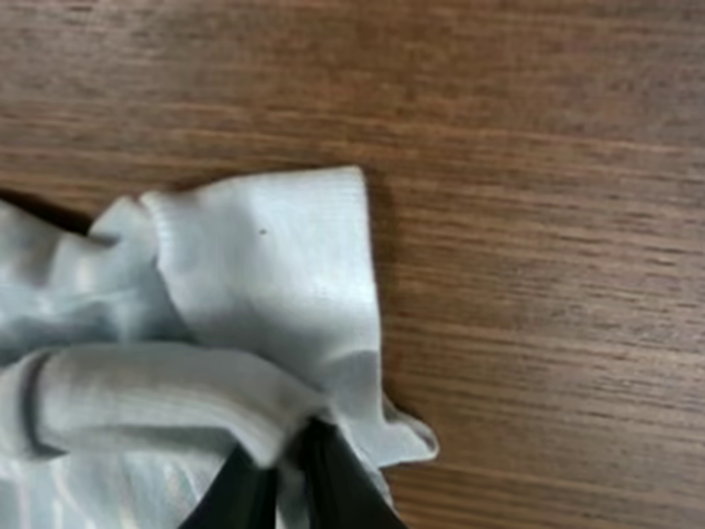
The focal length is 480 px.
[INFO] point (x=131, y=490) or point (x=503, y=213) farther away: point (x=131, y=490)
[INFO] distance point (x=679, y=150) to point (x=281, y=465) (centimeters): 7.4
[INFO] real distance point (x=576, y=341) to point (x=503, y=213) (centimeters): 2.8
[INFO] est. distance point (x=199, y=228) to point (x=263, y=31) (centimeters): 3.1
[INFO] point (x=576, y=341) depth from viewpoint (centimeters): 8.5
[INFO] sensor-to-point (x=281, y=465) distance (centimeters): 7.7
